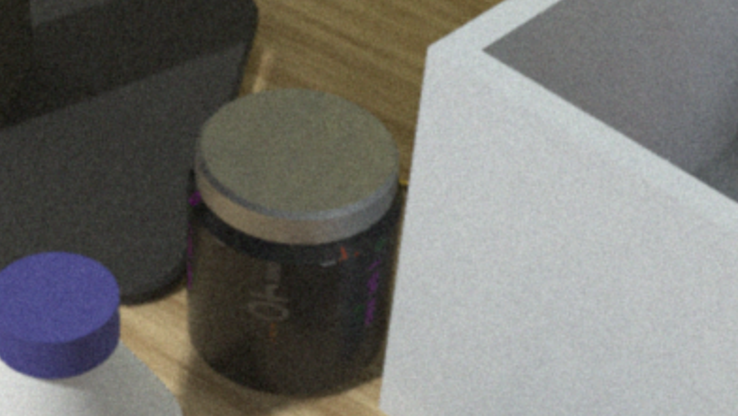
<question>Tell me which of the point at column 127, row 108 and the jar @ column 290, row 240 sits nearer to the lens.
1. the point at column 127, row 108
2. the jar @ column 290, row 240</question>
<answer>2</answer>
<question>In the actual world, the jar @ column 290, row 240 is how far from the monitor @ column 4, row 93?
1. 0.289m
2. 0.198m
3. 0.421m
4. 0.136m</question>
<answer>2</answer>
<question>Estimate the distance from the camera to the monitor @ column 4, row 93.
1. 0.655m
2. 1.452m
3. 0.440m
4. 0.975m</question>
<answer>1</answer>
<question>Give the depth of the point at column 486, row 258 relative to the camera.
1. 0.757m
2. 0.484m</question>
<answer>2</answer>
